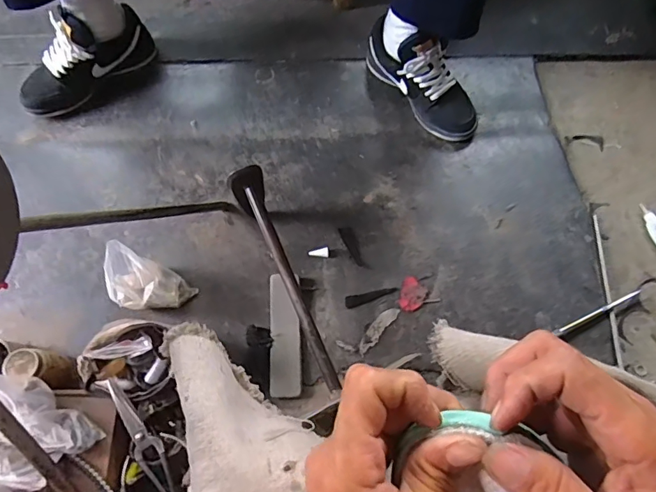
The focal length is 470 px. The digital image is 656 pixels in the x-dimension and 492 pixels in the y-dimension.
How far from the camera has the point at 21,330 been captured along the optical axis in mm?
731

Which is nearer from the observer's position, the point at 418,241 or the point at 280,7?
the point at 418,241

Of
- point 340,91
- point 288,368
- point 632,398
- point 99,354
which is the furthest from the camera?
point 340,91

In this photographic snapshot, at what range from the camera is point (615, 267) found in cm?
75.7

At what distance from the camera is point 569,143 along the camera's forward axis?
33.13 inches

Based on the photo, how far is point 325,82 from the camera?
0.892m

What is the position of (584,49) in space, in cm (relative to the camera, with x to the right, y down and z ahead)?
(49.0, -37.5, 89.8)

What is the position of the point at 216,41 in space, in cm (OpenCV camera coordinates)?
(-21.1, -38.7, 92.1)

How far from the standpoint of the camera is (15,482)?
547 mm

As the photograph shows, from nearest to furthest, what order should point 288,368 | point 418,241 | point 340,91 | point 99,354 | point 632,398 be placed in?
point 632,398 < point 99,354 < point 288,368 < point 418,241 < point 340,91

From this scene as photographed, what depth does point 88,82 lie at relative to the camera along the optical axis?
84.4 cm

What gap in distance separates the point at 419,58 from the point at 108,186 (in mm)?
566

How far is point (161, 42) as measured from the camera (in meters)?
0.911

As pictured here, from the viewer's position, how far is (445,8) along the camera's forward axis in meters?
0.676

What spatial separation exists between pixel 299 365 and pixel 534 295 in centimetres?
38.6

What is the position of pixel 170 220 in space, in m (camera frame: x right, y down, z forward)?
(-0.262, -0.042, 0.802)

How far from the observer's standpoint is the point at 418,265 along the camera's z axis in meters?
0.773

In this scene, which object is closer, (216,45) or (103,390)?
(103,390)

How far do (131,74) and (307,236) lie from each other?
1.449ft

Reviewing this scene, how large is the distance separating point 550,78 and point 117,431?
0.911m

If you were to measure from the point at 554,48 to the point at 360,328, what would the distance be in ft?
2.177

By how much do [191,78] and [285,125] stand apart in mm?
202

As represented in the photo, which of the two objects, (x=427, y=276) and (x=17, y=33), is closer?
(x=427, y=276)
